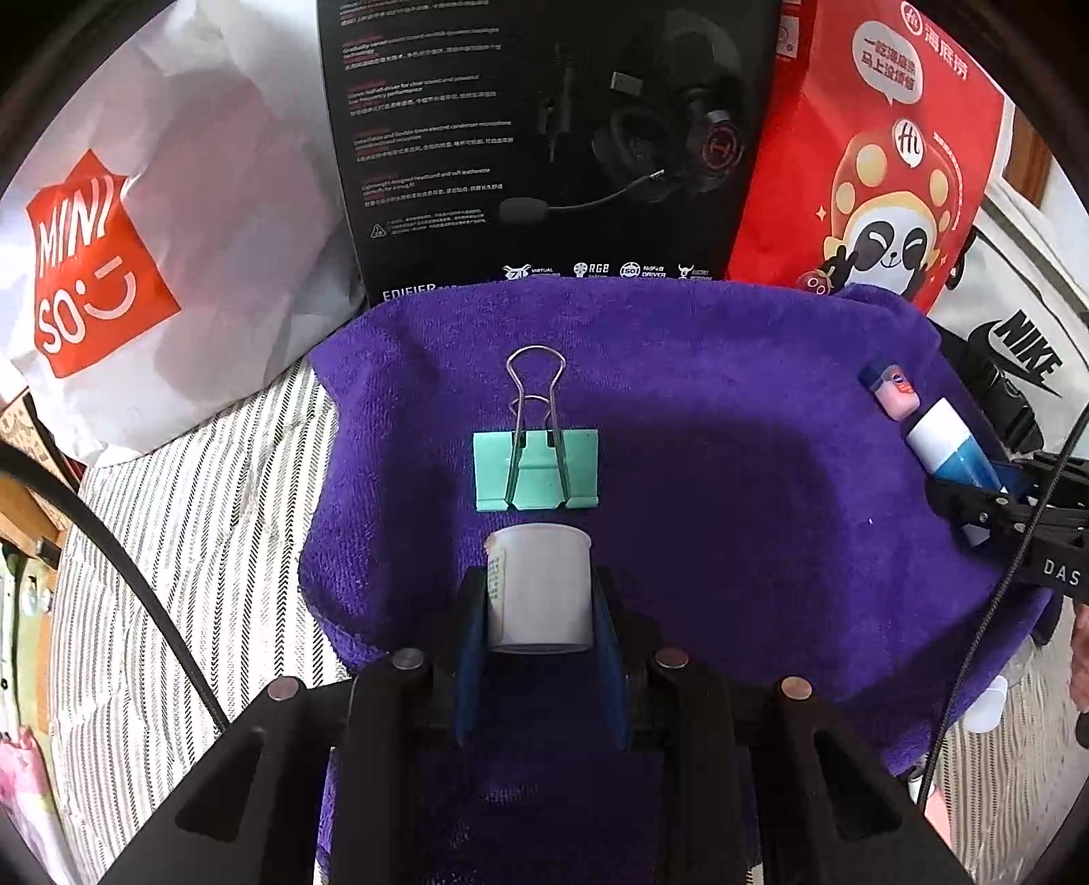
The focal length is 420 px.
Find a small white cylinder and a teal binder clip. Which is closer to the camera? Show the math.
Small white cylinder: pixel (538, 564), depth ~ 10.5 cm
Teal binder clip: pixel (546, 468), depth ~ 13.7 cm
Depths: 10.5 < 13.7
Closer to the camera: small white cylinder
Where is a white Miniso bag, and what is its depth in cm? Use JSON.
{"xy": [232, 281], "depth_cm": 12.3}
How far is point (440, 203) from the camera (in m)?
0.16
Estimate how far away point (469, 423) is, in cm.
16.0
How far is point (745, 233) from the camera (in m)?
0.19
